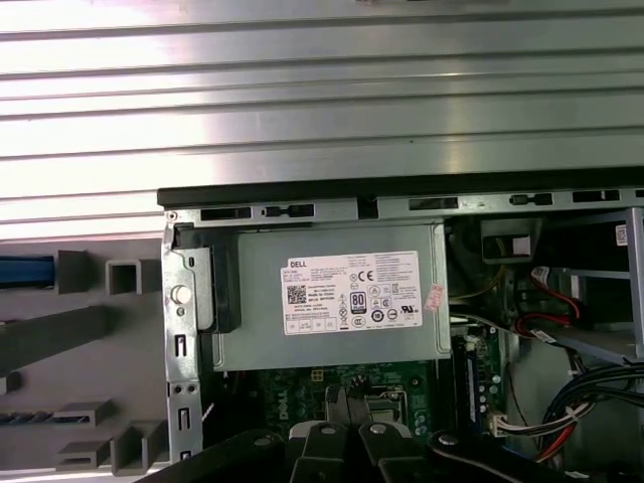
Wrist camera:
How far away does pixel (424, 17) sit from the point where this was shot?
Somewhere near 39.0 cm.

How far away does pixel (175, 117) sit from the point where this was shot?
Somewhere near 38.1 cm.

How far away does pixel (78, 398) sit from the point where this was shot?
Somewhere near 36.6 cm.

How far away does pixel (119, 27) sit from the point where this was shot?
Somewhere near 38.2 cm.

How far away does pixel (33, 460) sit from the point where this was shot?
Somewhere near 36.1 cm.

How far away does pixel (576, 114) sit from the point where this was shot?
Somewhere near 39.0 cm.

